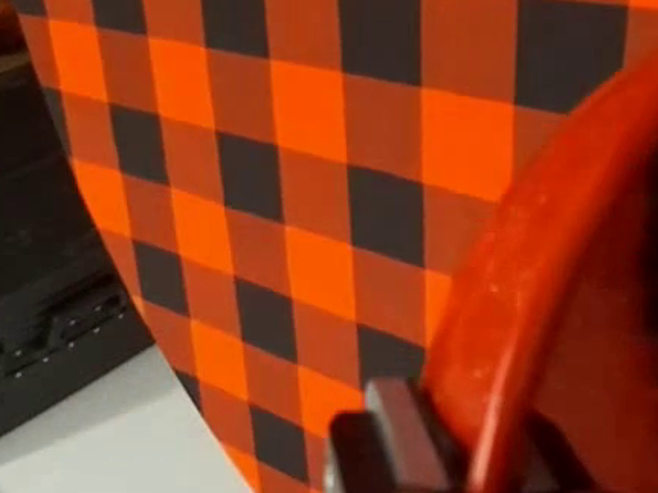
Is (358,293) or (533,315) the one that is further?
(358,293)

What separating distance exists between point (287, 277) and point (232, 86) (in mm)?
98

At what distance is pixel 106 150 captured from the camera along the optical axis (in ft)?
2.037

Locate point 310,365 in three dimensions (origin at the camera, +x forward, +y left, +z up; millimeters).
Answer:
(573, 10, -61)

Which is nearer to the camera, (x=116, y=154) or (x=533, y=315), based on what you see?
(x=533, y=315)

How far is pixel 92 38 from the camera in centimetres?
58.8

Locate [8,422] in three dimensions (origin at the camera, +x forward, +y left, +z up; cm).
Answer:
(156.8, 46.3, -25.3)

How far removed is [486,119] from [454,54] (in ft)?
0.090

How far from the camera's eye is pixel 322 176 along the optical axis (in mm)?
510

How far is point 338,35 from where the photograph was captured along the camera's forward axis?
47.1 cm

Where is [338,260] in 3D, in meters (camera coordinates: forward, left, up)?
(0.526, -0.003, -0.007)

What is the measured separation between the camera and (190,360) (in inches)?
25.54

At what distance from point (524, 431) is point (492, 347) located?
1.1 cm

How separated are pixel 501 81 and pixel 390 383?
0.897 feet

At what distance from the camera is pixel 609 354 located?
19.7 centimetres

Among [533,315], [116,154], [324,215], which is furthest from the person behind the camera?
[116,154]

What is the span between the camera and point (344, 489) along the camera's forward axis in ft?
0.466

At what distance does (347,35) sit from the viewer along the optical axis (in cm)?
46.7

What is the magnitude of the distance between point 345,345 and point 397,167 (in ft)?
0.359

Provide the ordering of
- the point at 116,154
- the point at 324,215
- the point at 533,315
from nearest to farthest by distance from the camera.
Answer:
1. the point at 533,315
2. the point at 324,215
3. the point at 116,154

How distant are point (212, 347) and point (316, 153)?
0.551ft

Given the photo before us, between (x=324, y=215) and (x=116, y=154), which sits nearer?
(x=324, y=215)

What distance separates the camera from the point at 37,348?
1522 millimetres
